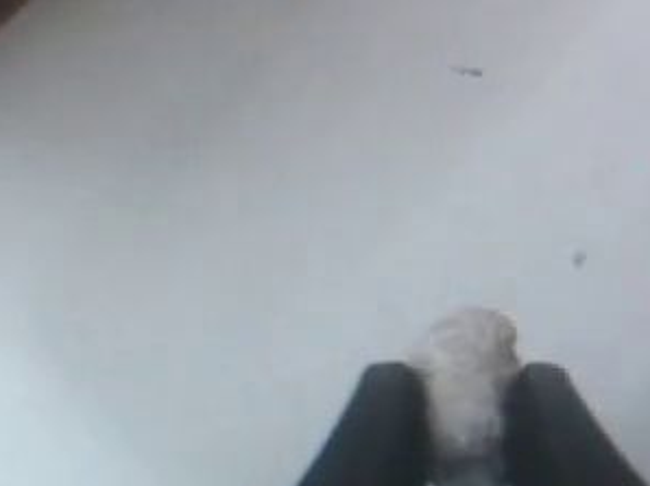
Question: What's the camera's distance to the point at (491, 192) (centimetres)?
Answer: 17.8 cm

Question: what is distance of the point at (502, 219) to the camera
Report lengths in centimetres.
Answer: 17.7 cm

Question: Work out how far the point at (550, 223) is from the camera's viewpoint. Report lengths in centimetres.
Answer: 17.5 cm

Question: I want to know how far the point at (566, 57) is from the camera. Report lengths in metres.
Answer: 0.176 m

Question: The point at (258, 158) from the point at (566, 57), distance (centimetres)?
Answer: 5.5 cm

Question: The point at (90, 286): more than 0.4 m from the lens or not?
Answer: nope

